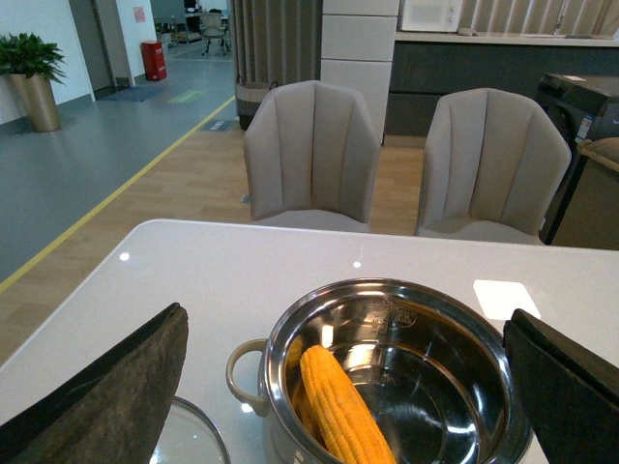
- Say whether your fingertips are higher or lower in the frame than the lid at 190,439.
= higher
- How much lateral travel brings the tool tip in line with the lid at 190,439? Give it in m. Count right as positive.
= -0.139
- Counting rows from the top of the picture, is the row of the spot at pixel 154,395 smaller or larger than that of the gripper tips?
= larger
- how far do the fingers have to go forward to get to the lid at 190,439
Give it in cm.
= 17.8
